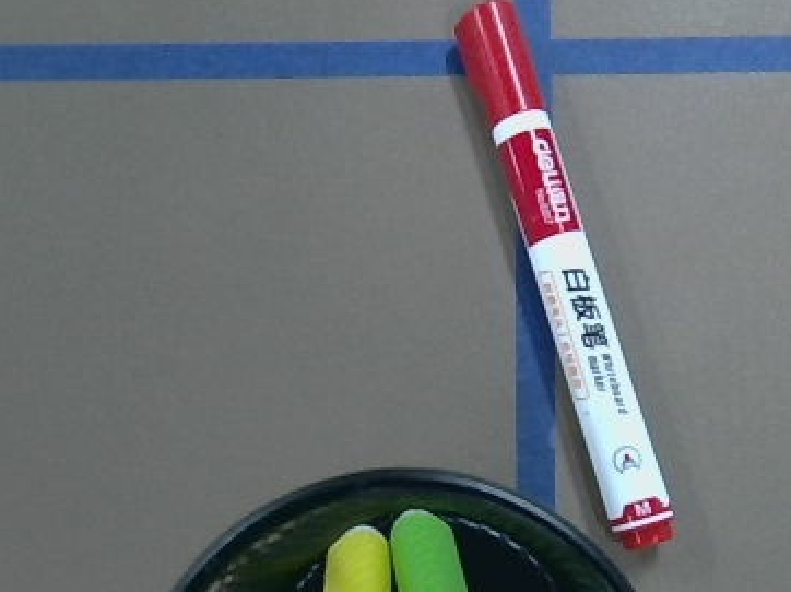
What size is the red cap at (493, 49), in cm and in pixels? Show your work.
Actual size ≈ 3.0 cm
Endpoints: (479, 5), (515, 113)
Apparent size = sqrt((515 - 479)^2 + (113 - 5)^2) = 114 px
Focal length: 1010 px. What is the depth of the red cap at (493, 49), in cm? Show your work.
Depth = focal length * actual size / apparent size = 1010 * 3.0 / 114 = 26.6 cm
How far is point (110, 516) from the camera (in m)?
0.260
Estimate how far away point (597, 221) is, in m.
0.267
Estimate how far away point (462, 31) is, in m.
0.262
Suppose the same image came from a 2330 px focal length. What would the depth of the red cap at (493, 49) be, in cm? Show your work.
Depth = focal length * actual size / apparent size = 2330 * 3.0 / 114 = 61.3 cm
